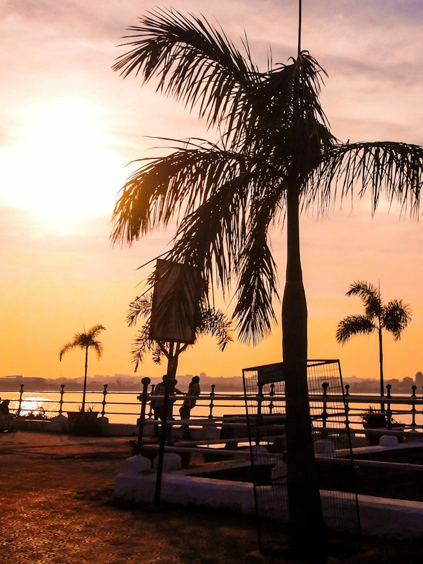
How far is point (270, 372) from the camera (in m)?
7.270
